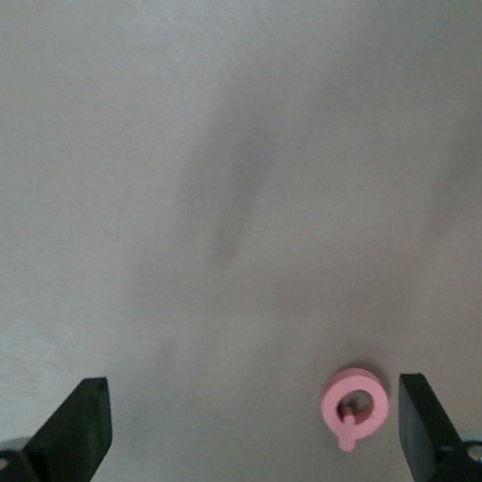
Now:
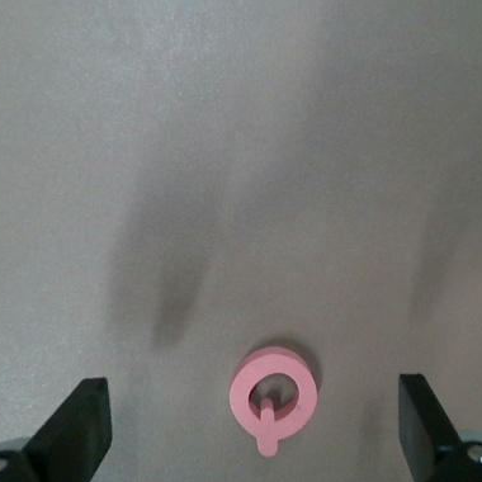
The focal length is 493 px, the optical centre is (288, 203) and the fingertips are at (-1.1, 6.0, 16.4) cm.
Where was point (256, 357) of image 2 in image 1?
[342, 377]
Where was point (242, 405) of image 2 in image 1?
[331, 413]
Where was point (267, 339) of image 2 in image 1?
[349, 362]
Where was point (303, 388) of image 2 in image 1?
[378, 400]
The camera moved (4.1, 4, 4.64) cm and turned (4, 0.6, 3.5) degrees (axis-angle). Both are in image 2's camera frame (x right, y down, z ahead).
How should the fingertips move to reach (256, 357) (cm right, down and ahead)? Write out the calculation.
Match in image 1: (342, 377)
Lens distortion: small
With the camera's turn undone = (342, 377) rotated by (-4, -0.6, -3.5) degrees = (350, 413)
Shift in x = 350 - 256 = 94 px
Pixels from centre = 350 - 288 = 62 px
Depth = (focal length * move right - pixels from centre * move ahead) / shift = (493 * 4.1 - 62 * 4.64) / 94 = (2021.3 - 287.68) / 94 = 1733.62 / 94 = 18.4 cm
Right of the camera = (x - centre x) * depth / focal length = (256 - 288) * 18.4 / 493 = -1.2 cm
Down from the camera = (y - centre y) * depth / focal length = (357 - 203) * 18.4 / 493 = 5.7 cm
Offset = (right, down, depth) - fingertips = (-1.2, 5.7, 18.4) - (-1.1, 6.0, 16.4) = (-0.1, -0.3, 2.0) cm
Is that point where the fingertips would close? no
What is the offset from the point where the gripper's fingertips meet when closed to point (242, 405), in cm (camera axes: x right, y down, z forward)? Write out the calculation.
Match in image 1: (331, 413)
Lens distortion: small
With the camera's turn undone = (331, 413) rotated by (-4, -0.6, -3.5) degrees = (341, 452)
Shift in x = 341 - 242 = 99 px
Pixels from centre = 341 - 288 = 53 px
Depth = (focal length * move right - pixels from centre * move ahead) / shift = (493 * 4.1 - 53 * 4.64) / 99 = (2021.3 - 245.92) / 99 = 1775.38 / 99 = 17.9 cm
Right of the camera = (x - centre x) * depth / focal length = (242 - 288) * 17.9 / 493 = -1.7 cm
Down from the camera = (y - centre y) * depth / focal length = (405 - 203) * 17.9 / 493 = 7.3 cm
Offset = (right, down, depth) - fingertips = (-1.7, 7.3, 17.9) - (-1.1, 6.0, 16.4) = (-0.6, 1.3, 1.5) cm
Is that point where the fingertips would close? maybe
